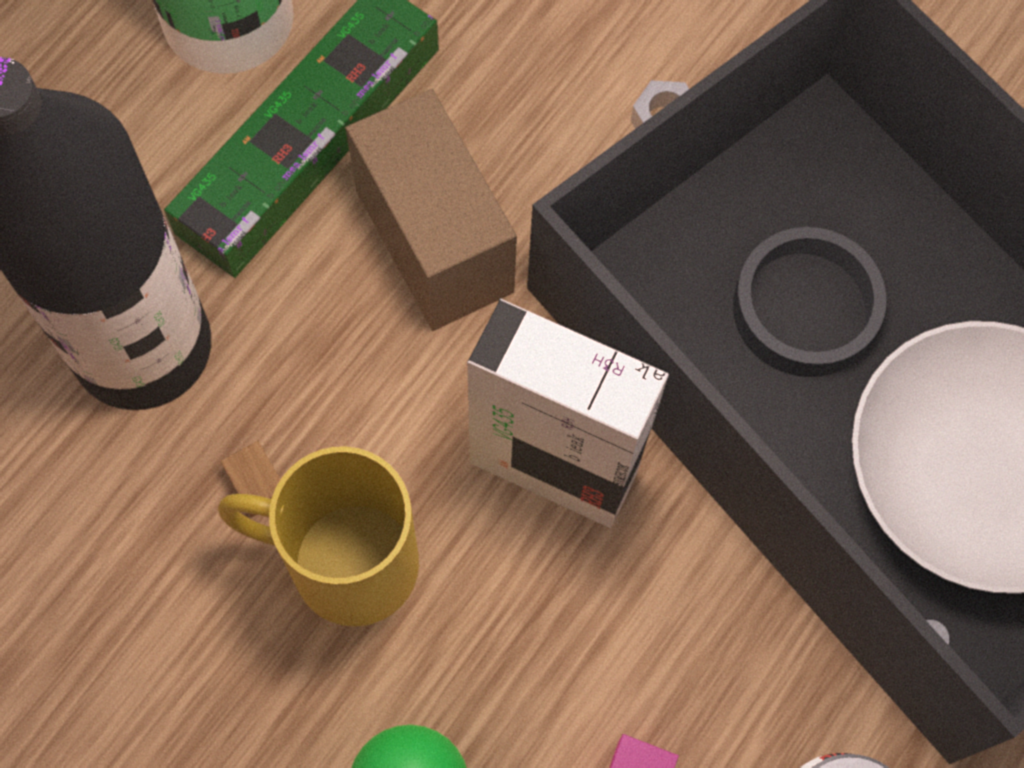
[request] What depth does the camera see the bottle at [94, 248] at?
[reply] Roughly 774 mm from the viewpoint.
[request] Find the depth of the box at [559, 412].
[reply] I'd estimate 811 mm.
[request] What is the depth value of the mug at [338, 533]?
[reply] Approximately 951 mm.
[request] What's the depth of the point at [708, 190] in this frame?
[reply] Around 1033 mm.
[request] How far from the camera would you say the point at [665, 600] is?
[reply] Estimated at 945 mm.
